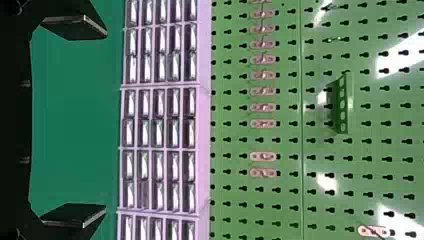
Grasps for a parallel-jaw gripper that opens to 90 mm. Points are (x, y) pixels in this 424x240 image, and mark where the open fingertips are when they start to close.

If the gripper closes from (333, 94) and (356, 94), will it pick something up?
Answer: Yes

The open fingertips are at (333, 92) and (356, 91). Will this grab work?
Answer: Yes

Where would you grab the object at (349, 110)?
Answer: [[330, 98], [358, 116]]

